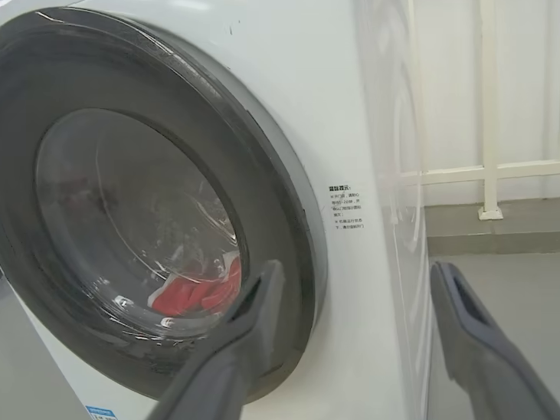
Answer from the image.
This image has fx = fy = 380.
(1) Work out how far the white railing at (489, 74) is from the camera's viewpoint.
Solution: ~92.3cm
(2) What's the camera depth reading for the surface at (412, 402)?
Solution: ~45.6cm
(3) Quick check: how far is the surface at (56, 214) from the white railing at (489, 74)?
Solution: ~100.1cm
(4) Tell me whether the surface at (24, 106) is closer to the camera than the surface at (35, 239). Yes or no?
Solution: yes
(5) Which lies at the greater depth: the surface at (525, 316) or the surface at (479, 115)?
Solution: the surface at (479, 115)
